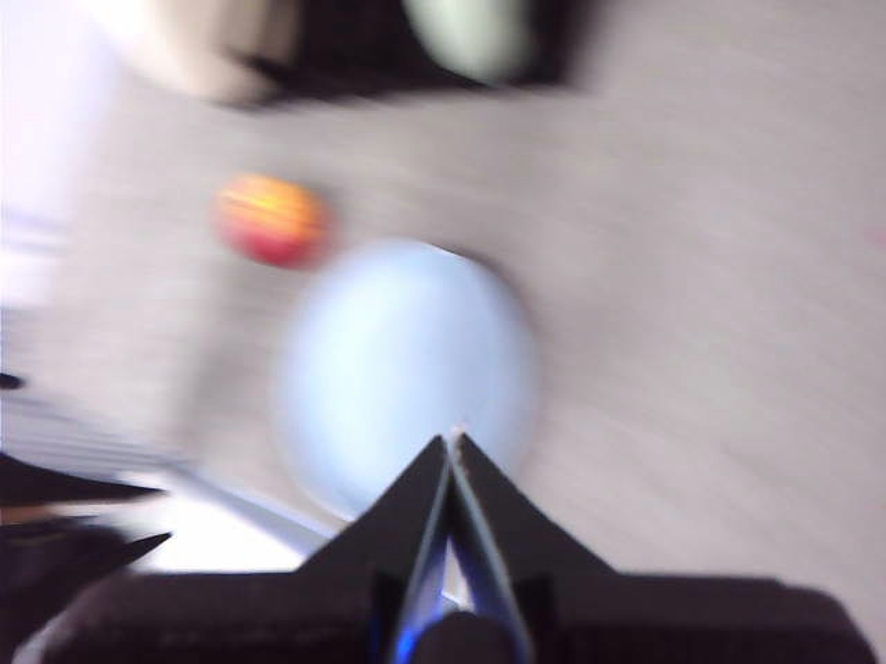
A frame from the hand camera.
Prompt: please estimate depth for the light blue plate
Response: 19.0 inches

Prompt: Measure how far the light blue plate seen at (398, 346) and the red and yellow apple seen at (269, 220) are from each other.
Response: 5.7 inches

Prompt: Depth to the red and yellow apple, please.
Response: 19.6 inches

